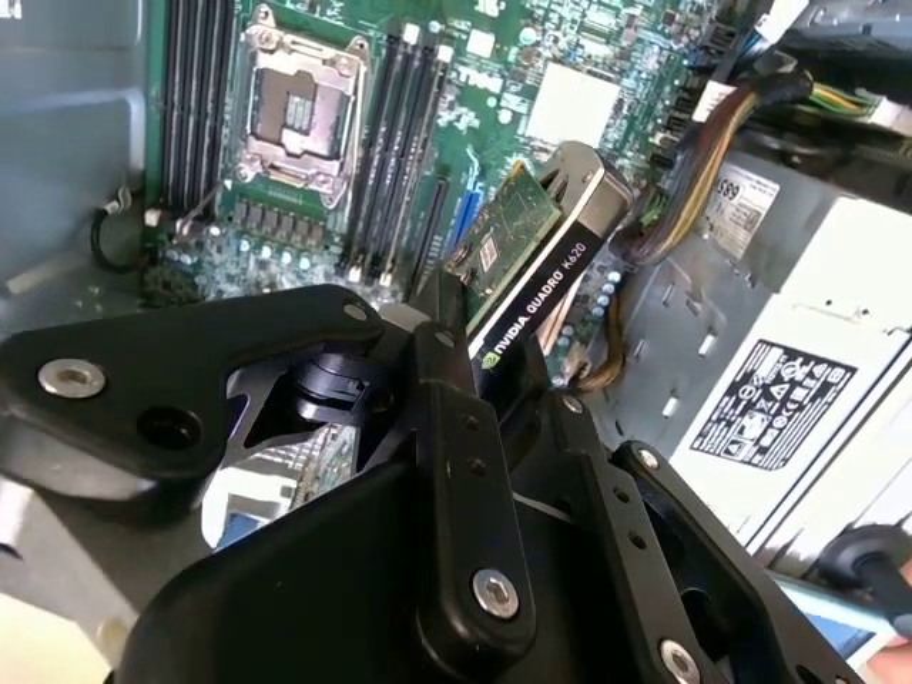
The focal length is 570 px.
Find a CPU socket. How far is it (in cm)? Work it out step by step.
Location: (305, 84)
Endpoints: (246, 101), (361, 114)
Apparent span = √((361 − 246)² + (114 − 101)²) = 116 px
Physical span ≈ 7.0 cm
Depth = focal length × physical span ÷ apparent span = 570 × 7.0 ÷ 116 = 34.4 cm
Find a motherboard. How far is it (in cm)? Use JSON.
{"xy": [331, 138], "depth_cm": 34.7}
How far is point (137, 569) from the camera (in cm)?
6.0
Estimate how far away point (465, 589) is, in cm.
6.1
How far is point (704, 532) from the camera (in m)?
0.10
